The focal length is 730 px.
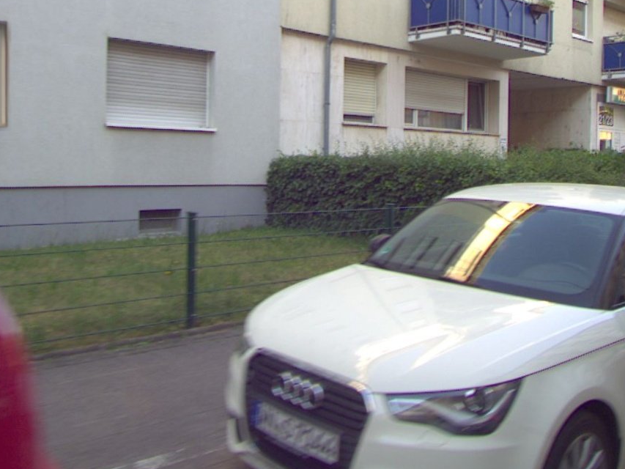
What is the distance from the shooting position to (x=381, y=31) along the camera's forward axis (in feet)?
48.0

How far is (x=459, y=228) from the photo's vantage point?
402cm

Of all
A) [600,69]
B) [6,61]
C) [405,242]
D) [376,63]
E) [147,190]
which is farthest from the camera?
[600,69]

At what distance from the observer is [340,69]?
1400 cm

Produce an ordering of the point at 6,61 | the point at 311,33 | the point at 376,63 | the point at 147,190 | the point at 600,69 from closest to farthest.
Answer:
the point at 6,61 → the point at 147,190 → the point at 311,33 → the point at 376,63 → the point at 600,69

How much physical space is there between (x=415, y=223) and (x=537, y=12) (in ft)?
44.6

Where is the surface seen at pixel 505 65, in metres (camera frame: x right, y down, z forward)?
(4.74, -4.02, 18.01)

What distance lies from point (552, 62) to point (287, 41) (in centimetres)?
926

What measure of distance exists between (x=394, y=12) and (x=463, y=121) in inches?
150

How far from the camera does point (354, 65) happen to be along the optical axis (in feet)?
48.4

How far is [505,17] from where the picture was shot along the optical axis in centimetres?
1545

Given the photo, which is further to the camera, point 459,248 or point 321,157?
point 321,157

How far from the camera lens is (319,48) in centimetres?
1362

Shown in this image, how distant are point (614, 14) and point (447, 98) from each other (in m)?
8.85

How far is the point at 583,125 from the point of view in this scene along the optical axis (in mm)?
21638

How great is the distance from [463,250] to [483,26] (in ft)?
47.4

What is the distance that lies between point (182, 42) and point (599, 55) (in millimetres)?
14383

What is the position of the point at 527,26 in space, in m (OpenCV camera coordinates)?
(4.74, -4.42, 16.06)

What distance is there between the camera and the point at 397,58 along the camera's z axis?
15.2 meters

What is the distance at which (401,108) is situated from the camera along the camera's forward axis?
50.5ft

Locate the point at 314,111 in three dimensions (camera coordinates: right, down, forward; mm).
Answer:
(42, -2255, 13659)

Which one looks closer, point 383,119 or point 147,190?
point 147,190

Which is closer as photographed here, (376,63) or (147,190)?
(147,190)
